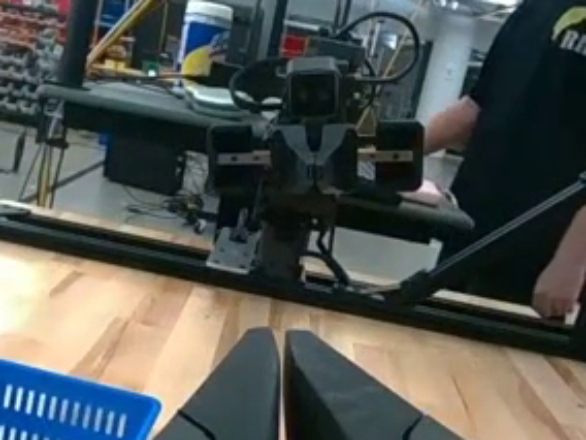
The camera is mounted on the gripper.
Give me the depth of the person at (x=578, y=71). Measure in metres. 1.026 m
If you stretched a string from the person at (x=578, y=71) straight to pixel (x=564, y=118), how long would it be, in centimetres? 6.9 cm
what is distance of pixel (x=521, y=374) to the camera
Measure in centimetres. 73.4 cm
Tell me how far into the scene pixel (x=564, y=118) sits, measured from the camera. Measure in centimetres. 103.9 cm
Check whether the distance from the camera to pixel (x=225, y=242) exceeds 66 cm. yes
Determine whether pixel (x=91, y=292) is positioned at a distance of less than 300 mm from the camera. no
